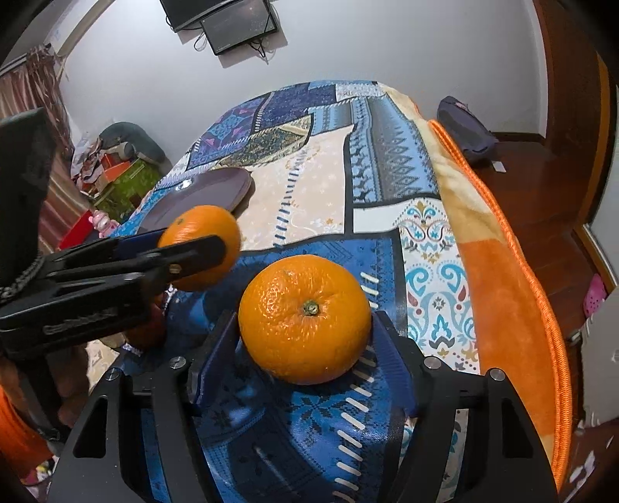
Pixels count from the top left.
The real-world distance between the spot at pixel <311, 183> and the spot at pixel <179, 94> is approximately 63.0 inches.
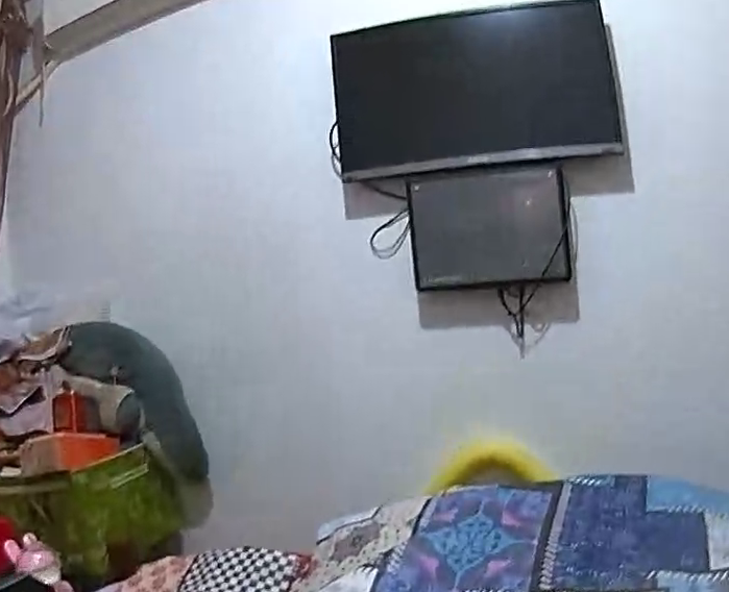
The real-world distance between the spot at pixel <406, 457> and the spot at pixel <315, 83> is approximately 43.4 inches.
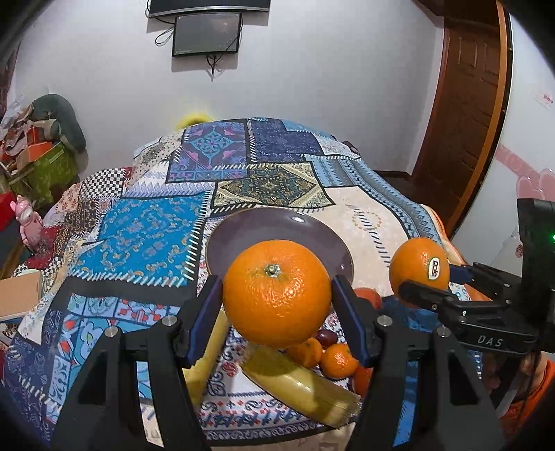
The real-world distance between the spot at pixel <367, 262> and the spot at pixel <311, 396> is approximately 8.5 inches.
